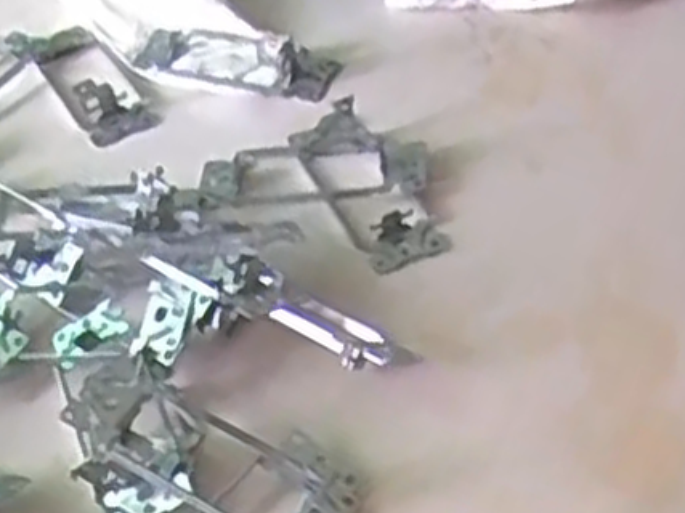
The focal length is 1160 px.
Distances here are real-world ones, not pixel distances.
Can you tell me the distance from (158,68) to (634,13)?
0.25 meters

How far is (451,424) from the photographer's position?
434 millimetres

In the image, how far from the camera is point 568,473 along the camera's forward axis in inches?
16.28

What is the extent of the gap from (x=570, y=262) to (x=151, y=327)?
0.582ft

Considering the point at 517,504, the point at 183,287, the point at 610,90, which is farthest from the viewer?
the point at 610,90

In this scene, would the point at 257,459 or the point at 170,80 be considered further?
the point at 170,80

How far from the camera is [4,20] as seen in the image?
2.106 ft

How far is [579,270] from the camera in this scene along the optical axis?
48.9 cm

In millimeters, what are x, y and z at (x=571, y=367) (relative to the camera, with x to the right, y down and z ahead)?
(89, 43, 453)

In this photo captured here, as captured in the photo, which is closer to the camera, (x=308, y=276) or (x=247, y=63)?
(x=308, y=276)

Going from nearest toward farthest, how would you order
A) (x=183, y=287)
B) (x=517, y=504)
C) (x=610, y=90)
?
(x=517, y=504)
(x=183, y=287)
(x=610, y=90)

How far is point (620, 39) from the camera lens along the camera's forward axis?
1.967 feet

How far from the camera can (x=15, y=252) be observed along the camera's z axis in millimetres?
485

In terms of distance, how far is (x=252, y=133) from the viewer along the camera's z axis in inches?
22.44

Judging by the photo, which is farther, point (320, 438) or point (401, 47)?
point (401, 47)

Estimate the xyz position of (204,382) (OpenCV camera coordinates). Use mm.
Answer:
(-55, 50, 460)

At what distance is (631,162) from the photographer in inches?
21.04

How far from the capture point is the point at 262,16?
65.4 centimetres

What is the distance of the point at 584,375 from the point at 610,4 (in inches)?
9.70

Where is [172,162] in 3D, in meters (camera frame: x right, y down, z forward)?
(-0.082, -0.045, 0.560)

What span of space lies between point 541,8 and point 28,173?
0.27 meters

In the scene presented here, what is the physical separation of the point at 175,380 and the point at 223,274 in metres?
0.05

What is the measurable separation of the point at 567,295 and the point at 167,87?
0.769ft
